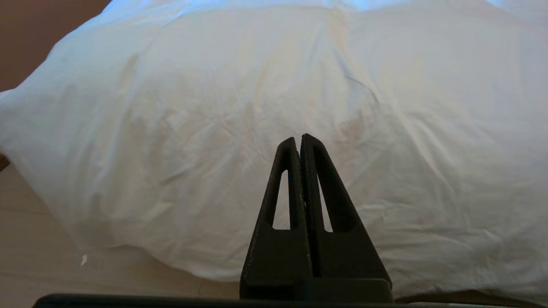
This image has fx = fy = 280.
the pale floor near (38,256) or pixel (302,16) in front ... pixel (302,16)
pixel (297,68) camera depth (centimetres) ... 40
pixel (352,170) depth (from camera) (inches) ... 16
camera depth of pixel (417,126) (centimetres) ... 37
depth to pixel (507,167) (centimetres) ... 35
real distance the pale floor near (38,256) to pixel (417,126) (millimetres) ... 1023
